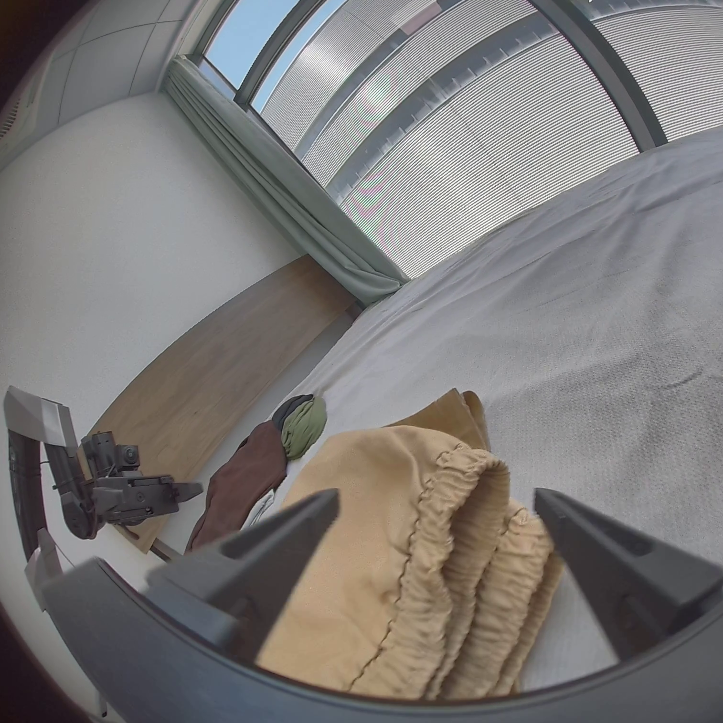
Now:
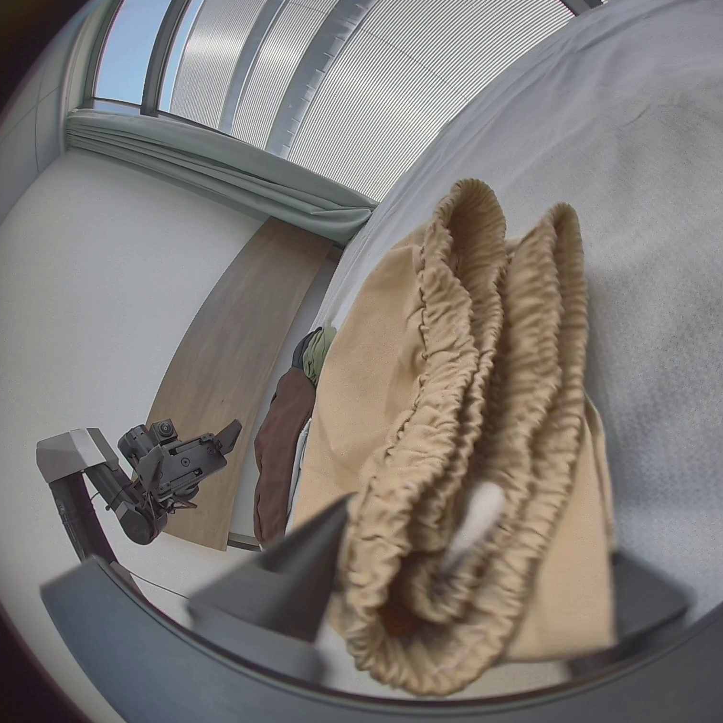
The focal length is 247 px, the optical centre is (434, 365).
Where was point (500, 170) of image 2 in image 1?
[526, 354]
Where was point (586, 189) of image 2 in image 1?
[596, 460]
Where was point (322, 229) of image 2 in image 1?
[350, 285]
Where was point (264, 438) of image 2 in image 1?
[221, 480]
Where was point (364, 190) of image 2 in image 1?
[400, 262]
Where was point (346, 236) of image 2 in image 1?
[370, 299]
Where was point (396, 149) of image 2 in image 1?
[441, 236]
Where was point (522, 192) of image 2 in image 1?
[538, 409]
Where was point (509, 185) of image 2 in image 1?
[529, 388]
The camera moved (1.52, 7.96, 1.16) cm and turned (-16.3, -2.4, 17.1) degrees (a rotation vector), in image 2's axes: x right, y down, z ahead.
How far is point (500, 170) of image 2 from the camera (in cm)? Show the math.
Match in image 1: (526, 354)
Lens distortion: too large to triangulate
Estimated depth ≈ 17.8 cm
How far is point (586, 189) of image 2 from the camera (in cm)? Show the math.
Match in image 1: (596, 460)
Lens distortion: too large to triangulate
Estimated depth ≈ 9.6 cm
